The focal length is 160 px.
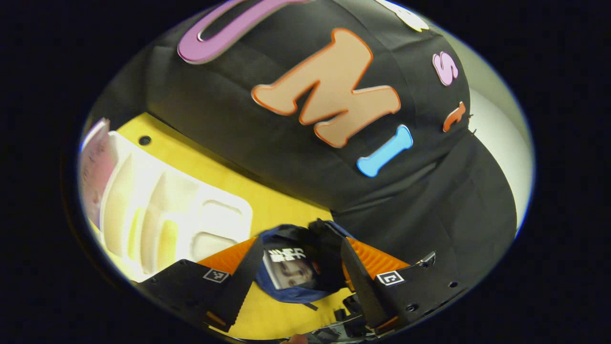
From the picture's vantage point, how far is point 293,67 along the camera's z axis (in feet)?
0.777

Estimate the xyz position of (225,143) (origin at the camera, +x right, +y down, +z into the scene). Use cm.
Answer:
(-24.7, -11.2, 41.3)

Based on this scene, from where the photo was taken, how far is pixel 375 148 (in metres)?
0.482

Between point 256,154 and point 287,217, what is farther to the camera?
point 287,217

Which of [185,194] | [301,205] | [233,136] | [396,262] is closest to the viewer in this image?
[396,262]

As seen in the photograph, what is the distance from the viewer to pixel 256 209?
0.505 metres

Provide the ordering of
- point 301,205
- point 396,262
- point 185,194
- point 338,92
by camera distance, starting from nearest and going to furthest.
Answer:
point 396,262, point 185,194, point 338,92, point 301,205

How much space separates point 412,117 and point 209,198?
0.573 metres

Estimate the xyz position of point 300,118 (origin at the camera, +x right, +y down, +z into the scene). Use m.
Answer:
(-0.014, -0.162, 0.360)

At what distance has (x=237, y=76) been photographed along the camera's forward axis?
9.45 inches

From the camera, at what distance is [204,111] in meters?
0.305

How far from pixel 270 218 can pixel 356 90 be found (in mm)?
528

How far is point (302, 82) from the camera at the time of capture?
0.893ft

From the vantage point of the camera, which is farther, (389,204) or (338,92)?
(389,204)

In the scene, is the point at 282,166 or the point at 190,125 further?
the point at 282,166

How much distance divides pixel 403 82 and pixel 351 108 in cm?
17.5

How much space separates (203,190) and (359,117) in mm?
407

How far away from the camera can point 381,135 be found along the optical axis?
433mm

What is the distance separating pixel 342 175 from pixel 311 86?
39.1cm

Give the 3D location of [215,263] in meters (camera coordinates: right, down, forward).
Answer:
(-0.066, 0.073, 0.079)

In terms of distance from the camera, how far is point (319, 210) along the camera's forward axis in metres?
0.791

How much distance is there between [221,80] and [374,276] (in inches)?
16.93

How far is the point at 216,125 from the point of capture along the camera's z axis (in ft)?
1.156
